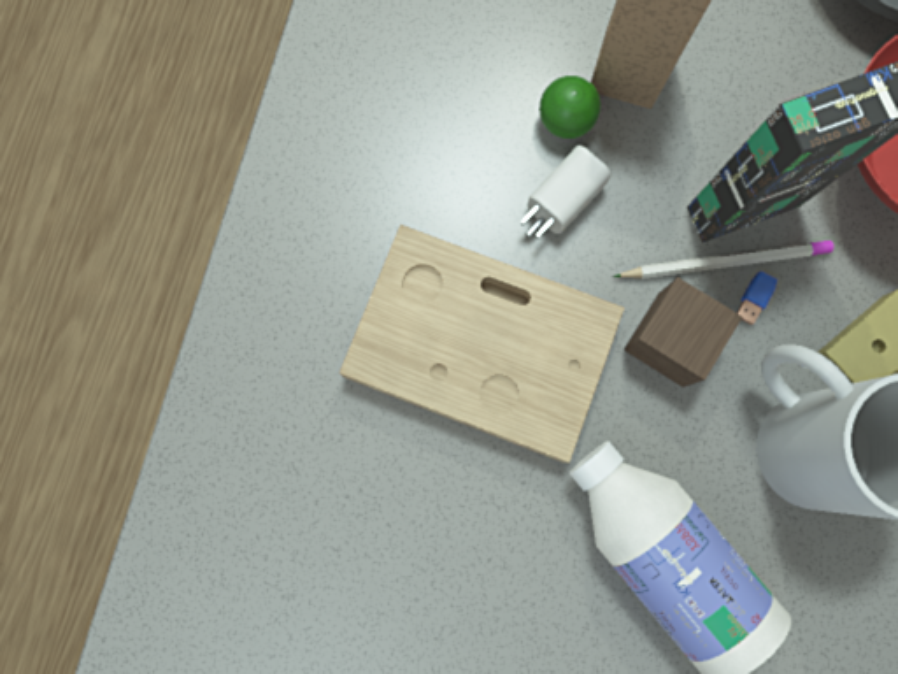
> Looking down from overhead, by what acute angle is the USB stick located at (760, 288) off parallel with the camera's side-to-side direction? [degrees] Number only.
60
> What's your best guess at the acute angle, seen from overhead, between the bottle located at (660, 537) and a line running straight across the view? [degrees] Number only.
51
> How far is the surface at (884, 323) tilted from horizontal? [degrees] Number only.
0
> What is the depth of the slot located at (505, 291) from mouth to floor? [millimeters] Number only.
15
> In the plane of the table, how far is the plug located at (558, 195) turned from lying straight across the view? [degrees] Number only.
47
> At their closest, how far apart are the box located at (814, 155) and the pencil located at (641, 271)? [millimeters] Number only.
10
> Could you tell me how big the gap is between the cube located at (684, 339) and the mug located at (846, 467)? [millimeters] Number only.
21
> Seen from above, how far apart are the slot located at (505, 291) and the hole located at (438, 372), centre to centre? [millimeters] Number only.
65
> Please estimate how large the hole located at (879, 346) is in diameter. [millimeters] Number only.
9
